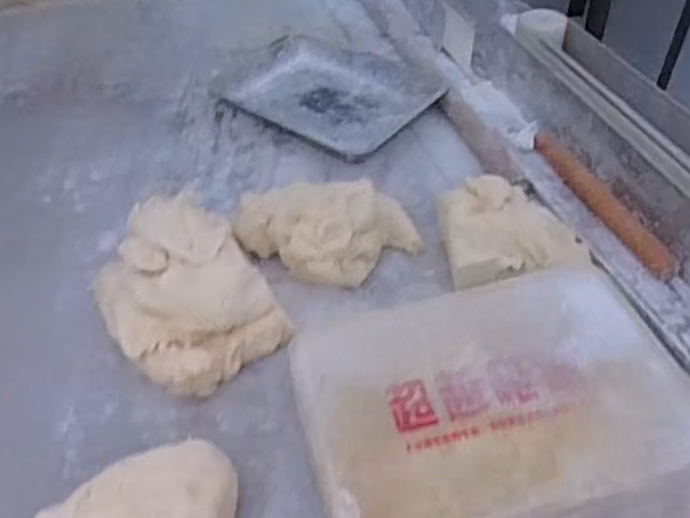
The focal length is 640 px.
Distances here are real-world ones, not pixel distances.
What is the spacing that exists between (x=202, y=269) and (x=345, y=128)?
1.458 ft

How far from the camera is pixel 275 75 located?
3.856 feet

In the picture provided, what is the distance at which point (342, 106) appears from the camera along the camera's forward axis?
109.4 centimetres

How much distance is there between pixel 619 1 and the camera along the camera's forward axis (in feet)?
5.22

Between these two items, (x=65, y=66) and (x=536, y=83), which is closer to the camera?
(x=536, y=83)

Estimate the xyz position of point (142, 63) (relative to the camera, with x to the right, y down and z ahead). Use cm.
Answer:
(-38.9, -37.6, 123.1)

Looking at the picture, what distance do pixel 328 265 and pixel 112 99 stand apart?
2.043 feet

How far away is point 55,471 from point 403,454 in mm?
361

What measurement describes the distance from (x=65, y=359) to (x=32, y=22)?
3.210 ft

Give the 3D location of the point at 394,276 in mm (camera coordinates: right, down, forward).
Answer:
(63, 23, 815)

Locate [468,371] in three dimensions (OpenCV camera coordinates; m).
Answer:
(0.114, 0.104, 0.592)

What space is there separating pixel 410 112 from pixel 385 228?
1.002 feet

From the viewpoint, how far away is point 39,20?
1405mm

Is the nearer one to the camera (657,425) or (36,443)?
(657,425)

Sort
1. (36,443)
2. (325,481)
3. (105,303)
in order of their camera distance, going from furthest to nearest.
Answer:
(105,303) → (36,443) → (325,481)

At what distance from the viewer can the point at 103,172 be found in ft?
3.31

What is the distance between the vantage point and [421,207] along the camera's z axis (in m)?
0.89

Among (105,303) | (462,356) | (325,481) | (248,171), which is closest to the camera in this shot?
(325,481)

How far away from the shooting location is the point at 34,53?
1.31 m

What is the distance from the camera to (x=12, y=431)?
2.227 feet

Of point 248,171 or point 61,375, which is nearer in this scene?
point 61,375

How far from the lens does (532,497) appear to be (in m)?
0.51

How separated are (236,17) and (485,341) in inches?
39.58
